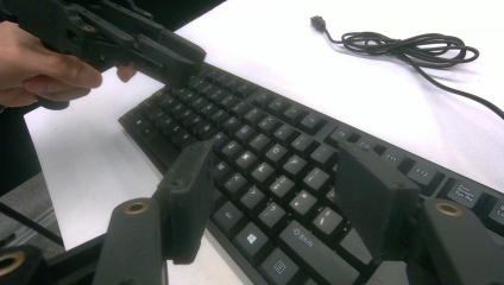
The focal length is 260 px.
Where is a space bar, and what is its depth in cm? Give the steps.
Pixel: (328, 266)
Opposite edges: (308, 269), (326, 247)
Size in the image = √((326 - 308)² + (269 - 247)²) = 28 px
True size ≈ 1.5 cm
Depth = focal length × true size / size in the image = 260 × 1.5 / 28 = 13.9 cm
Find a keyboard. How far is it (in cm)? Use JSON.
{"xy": [282, 229], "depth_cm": 15.8}
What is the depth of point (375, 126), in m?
0.216
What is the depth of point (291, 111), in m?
0.219
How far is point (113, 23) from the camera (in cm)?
21.0
